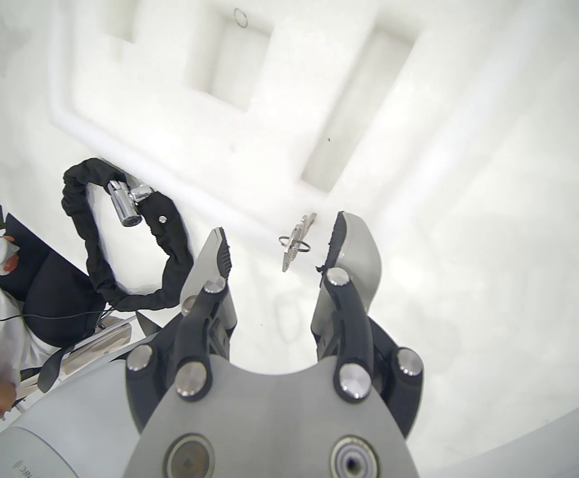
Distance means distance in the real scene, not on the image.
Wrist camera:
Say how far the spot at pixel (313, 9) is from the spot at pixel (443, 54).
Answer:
The segment joining the spot at pixel (313, 9) and the spot at pixel (443, 54) has a length of 6.9 cm.
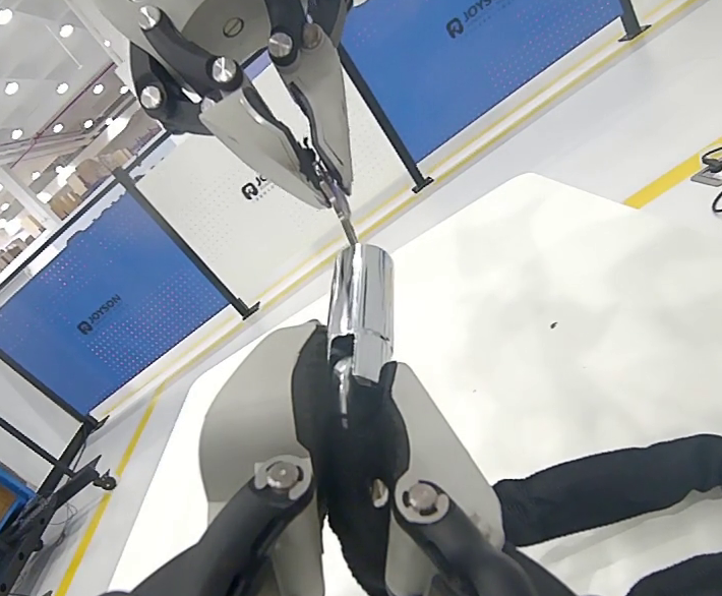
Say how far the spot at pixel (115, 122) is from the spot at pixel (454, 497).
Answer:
The segment joining the spot at pixel (115, 122) and the spot at pixel (454, 497) has a length of 597.5 cm.
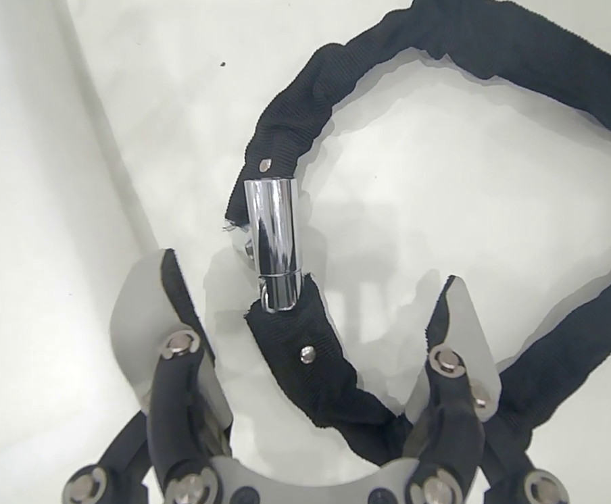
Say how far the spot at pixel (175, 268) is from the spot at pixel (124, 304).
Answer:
The segment joining the spot at pixel (175, 268) and the spot at pixel (124, 304) has a length of 1.7 cm.
